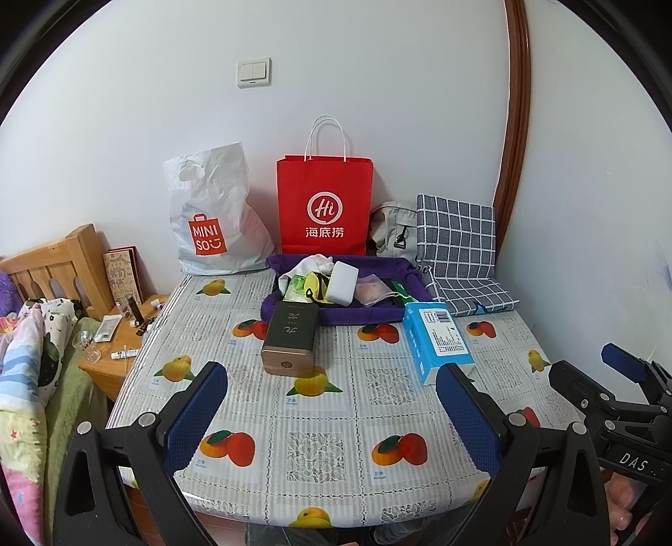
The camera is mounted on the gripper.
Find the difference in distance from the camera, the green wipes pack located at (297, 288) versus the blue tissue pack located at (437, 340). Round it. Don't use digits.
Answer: Thirteen centimetres
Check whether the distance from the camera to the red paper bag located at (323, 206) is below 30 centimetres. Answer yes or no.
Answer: No
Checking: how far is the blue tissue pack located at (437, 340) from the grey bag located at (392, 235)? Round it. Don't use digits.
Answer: Thirty-six centimetres
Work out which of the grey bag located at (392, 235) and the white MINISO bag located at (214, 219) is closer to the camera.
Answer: The white MINISO bag
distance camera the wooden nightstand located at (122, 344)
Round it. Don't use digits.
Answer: Sixty-one centimetres
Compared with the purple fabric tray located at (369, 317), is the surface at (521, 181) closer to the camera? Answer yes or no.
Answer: No
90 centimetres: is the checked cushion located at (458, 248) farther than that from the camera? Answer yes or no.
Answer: No
